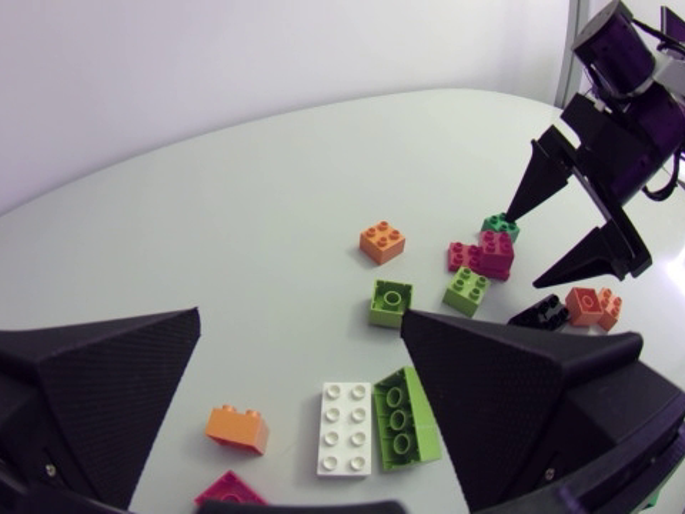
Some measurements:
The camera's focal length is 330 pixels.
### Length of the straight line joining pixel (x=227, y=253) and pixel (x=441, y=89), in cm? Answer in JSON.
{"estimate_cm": 70.8}

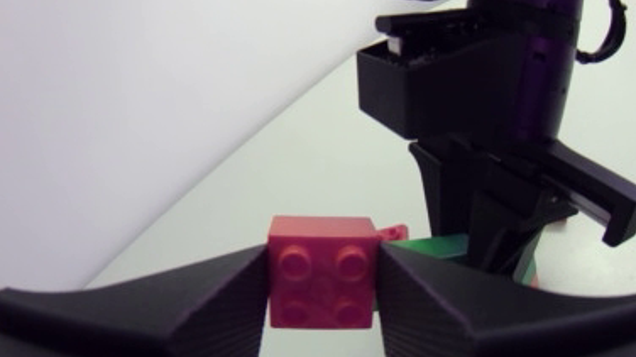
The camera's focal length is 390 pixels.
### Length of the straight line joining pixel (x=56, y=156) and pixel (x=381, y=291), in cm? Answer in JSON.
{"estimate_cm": 67.1}

